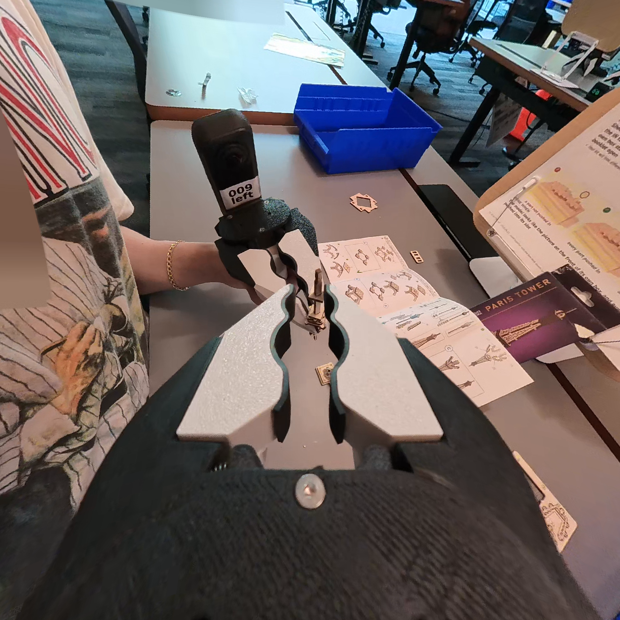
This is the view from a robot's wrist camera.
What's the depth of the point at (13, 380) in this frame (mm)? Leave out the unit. 153
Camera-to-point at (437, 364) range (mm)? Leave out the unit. 355
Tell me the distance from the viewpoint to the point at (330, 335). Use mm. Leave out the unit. 109
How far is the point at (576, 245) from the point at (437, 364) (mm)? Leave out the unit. 245
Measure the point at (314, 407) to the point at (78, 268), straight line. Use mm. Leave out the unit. 273
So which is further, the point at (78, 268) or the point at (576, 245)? point at (576, 245)
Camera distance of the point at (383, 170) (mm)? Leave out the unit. 664
